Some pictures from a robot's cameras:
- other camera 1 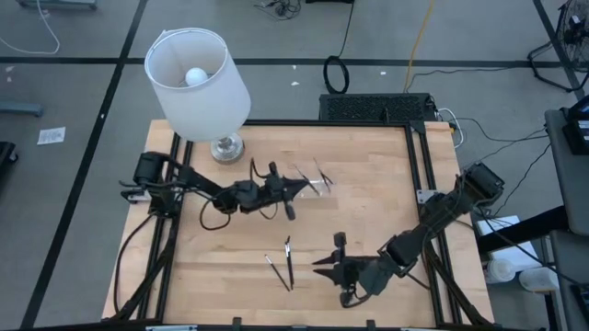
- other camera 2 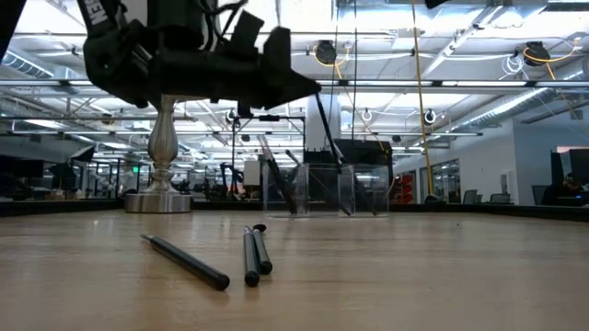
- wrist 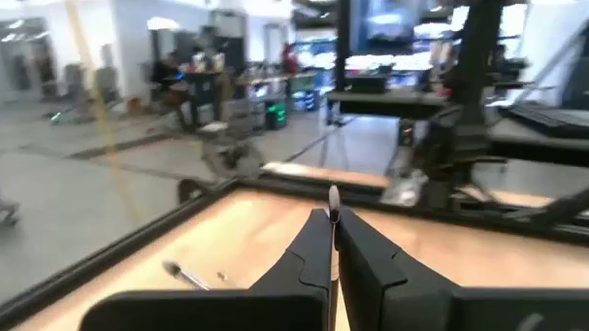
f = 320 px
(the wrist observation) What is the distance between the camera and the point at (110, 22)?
Around 473 centimeters.

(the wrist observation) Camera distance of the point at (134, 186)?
Somewhere near 282 centimeters.

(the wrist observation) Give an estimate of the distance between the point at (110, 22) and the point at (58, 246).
Looks like 411 centimeters.

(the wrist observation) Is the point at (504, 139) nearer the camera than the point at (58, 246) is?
yes

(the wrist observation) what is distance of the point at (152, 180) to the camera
Depth: 293 centimeters.

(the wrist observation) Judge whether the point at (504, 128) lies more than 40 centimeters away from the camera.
yes

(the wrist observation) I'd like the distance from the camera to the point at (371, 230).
The point at (371, 230) sits about 9 centimeters away.

